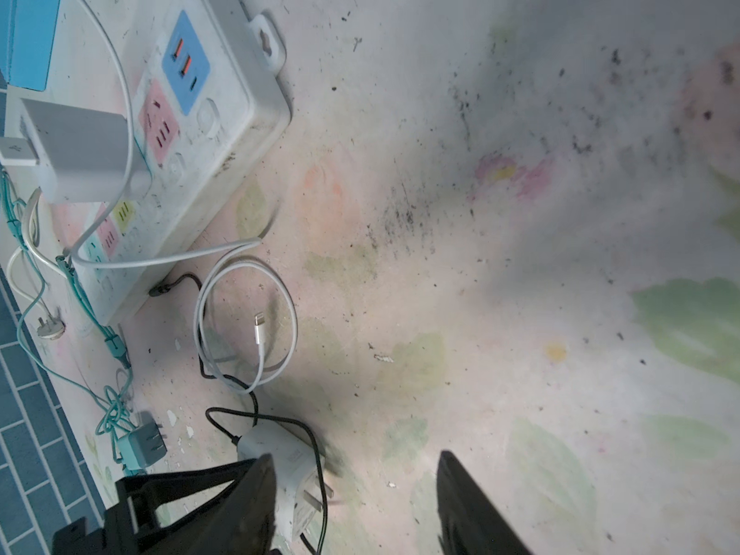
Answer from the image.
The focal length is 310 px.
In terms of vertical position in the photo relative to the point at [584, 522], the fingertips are further up.
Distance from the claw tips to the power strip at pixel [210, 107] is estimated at 171 mm.
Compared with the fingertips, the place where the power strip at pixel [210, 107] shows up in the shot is higher.
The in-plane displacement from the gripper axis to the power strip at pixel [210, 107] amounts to 74 mm to the left and 94 mm up.
